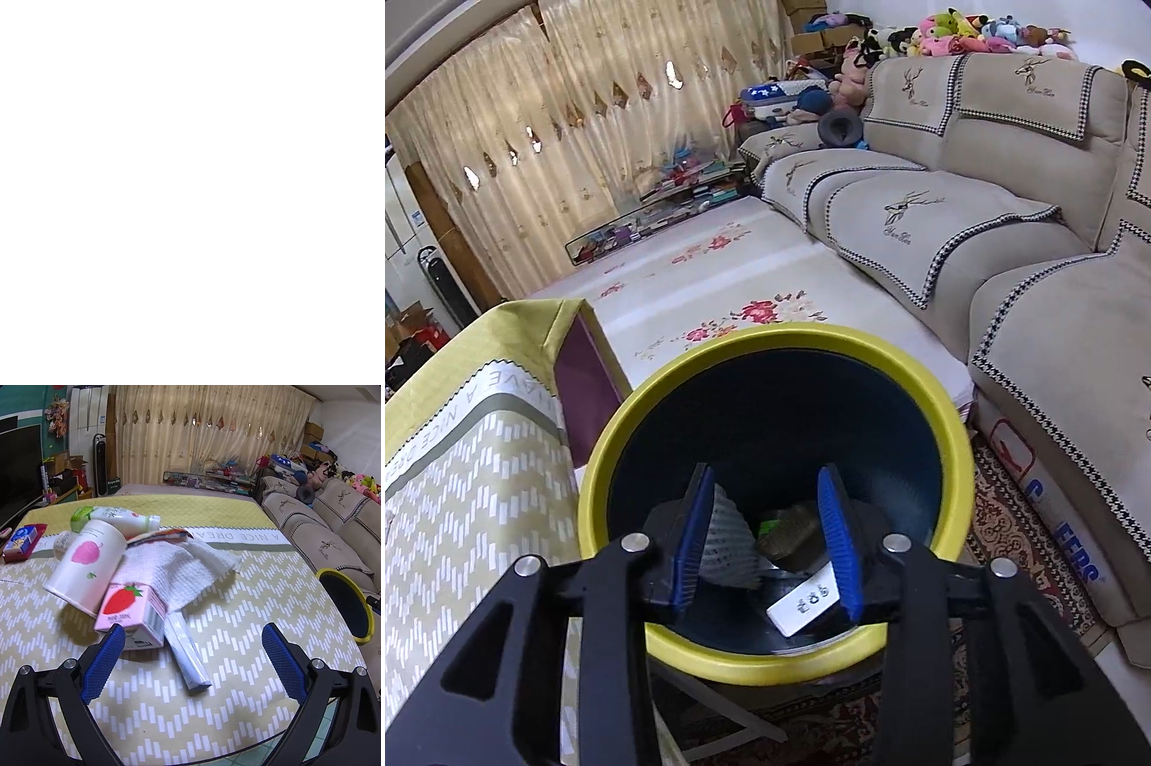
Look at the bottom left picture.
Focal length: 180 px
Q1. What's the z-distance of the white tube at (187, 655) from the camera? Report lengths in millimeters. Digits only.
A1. 135

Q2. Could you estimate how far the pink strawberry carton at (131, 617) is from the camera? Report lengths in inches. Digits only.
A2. 5.0

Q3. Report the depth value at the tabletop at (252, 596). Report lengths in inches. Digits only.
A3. 9.0

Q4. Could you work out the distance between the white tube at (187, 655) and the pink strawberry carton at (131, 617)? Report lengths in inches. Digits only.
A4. 2.1

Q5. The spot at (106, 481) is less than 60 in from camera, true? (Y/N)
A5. N

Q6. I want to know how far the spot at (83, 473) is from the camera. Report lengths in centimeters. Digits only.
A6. 165.4

